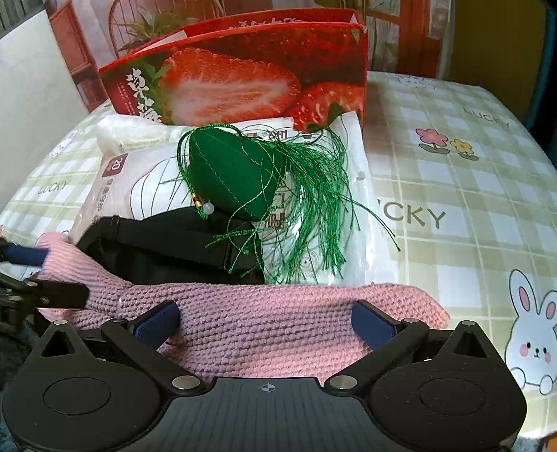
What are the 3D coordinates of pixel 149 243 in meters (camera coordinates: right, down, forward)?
(-0.085, 0.011, 0.162)

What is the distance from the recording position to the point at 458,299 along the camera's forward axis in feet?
0.51

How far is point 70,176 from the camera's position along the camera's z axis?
1.062 feet

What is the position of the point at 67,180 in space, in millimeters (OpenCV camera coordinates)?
(-326, -77, 318)

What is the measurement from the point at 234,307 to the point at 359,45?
0.22 metres

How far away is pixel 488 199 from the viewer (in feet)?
0.68

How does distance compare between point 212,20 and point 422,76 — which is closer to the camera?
point 212,20

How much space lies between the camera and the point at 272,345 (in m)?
0.12

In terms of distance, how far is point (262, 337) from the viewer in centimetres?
11.9

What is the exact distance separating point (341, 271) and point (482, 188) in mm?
193

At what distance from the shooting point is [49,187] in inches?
12.59

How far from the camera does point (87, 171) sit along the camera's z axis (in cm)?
32.1

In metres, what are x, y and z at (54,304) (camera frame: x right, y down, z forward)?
(-0.132, 0.044, 0.112)

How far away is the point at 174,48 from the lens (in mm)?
216

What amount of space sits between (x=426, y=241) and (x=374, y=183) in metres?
0.07

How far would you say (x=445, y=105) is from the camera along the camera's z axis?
33.9 cm

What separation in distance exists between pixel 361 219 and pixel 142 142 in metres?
0.24

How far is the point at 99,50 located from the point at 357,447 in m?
1.05

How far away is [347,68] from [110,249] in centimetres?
24.4

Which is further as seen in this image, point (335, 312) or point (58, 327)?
point (335, 312)

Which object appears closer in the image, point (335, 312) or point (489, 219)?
point (335, 312)

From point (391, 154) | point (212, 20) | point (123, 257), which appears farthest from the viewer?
point (212, 20)

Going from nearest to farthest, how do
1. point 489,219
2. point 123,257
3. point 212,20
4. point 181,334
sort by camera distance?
point 181,334 < point 123,257 < point 489,219 < point 212,20
